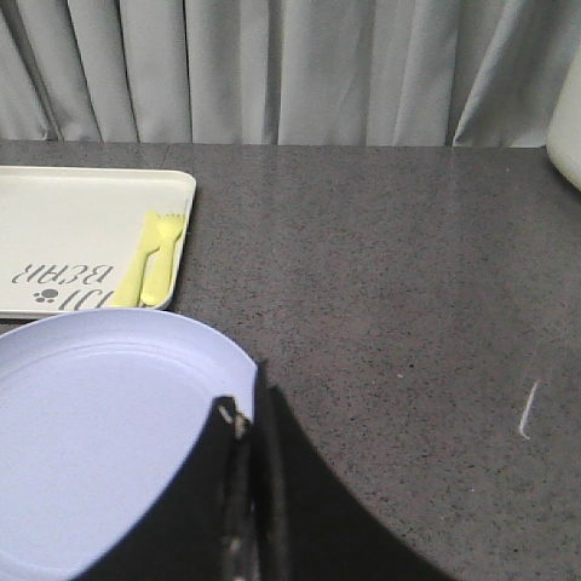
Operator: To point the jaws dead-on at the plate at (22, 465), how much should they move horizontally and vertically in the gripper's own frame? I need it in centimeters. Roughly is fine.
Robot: You'd move 14 centimeters left and 17 centimeters down.
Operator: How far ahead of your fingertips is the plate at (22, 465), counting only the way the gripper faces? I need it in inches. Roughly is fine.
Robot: 8 inches more.
